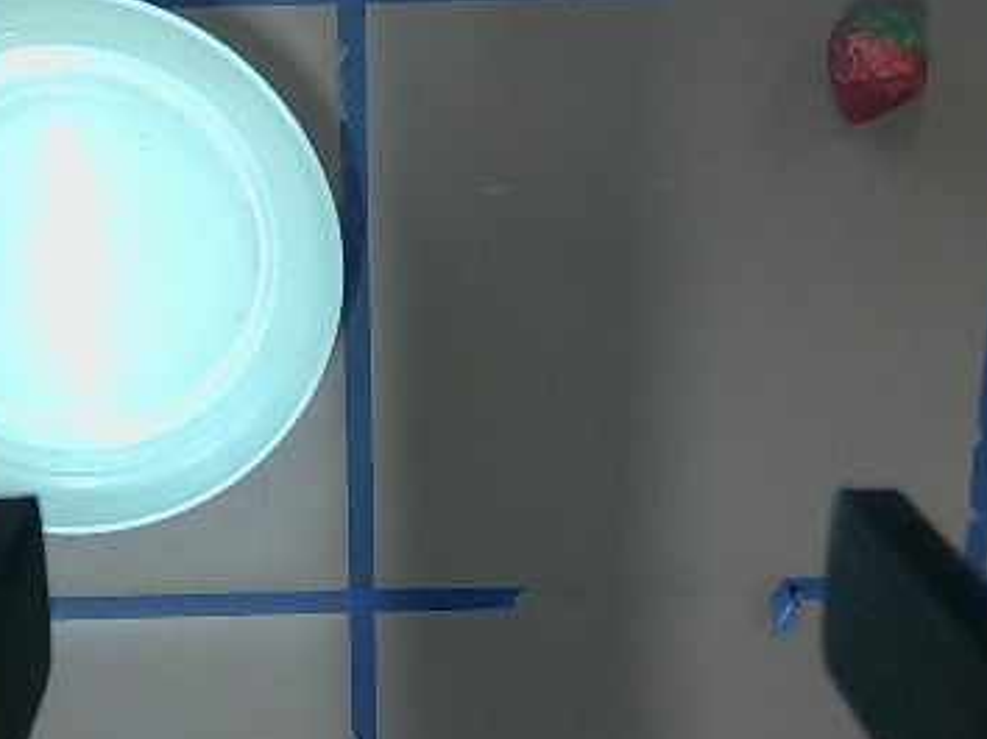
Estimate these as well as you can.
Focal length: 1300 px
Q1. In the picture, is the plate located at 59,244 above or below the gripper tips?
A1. above

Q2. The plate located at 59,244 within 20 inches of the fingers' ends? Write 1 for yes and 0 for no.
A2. 1

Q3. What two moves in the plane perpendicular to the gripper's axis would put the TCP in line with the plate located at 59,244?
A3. 4.7 inches left, 1.4 inches down

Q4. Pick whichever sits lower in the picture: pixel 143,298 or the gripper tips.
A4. the gripper tips

